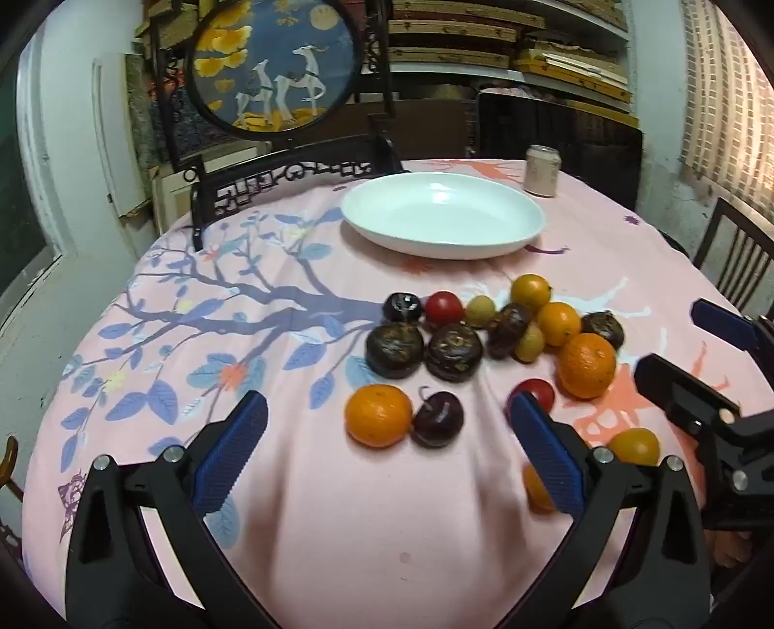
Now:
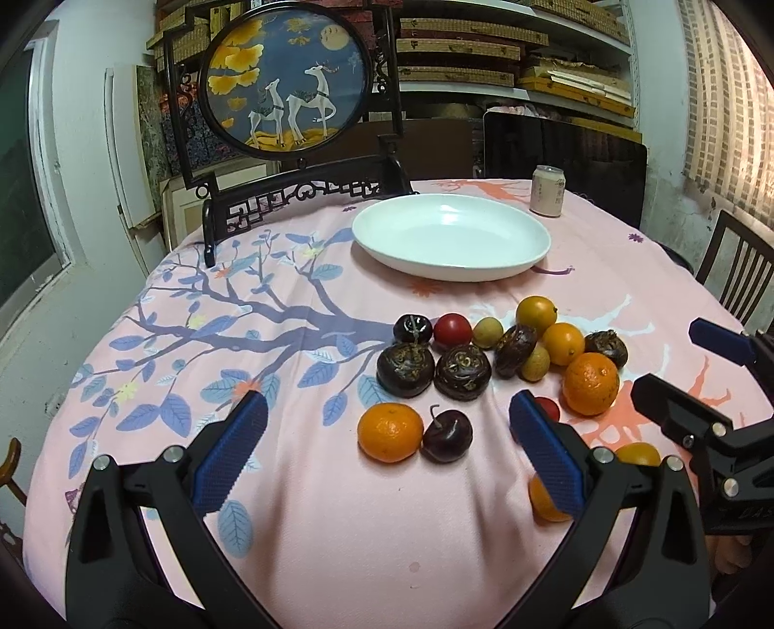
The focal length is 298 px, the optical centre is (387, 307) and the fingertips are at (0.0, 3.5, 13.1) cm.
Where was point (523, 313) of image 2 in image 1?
[517, 291]
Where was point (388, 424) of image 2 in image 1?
[376, 407]
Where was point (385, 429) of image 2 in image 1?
[372, 412]
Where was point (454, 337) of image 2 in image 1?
[445, 316]
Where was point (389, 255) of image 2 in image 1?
[380, 233]
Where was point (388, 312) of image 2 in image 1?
[378, 291]
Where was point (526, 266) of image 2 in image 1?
[520, 245]
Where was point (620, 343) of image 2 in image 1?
[617, 325]
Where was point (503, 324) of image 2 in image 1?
[496, 303]
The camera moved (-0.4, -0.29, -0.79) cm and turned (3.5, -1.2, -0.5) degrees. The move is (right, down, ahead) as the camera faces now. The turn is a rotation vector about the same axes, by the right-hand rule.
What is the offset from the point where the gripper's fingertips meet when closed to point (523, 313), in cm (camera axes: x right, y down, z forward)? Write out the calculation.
Same point in image 1: (517, 291)
Lens distortion: small
Without the rotation = (517, 291) rotated by (-3.5, 1.2, 0.5) degrees = (524, 310)
Parallax in y = 310 - 313 = -3 px, too small to triangulate
Depth by eye ≈ 23.1 cm
Right of the camera ≈ 11.4 cm
Down from the camera ≈ 0.5 cm
Offset = (right, down, depth) - fingertips = (11.4, 0.5, 23.1) - (0.0, 3.5, 13.1) = (11.4, -3.0, 10.0) cm
Is that point where the fingertips would close? no
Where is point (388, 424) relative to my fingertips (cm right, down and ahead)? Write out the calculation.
Same point in image 1: (376, 407)
Lens distortion: small
Without the rotation = (376, 407) rotated by (-3.5, 1.2, 0.5) degrees = (381, 428)
Parallax in x = 381 - 388 = -7 px, too small to triangulate
Depth by eye ≈ 15.7 cm
Right of the camera ≈ 0.1 cm
Down from the camera ≈ 6.5 cm
Offset = (right, down, depth) - fingertips = (0.1, 6.5, 15.7) - (0.0, 3.5, 13.1) = (0.1, 3.0, 2.6) cm
Is that point where the fingertips would close? no
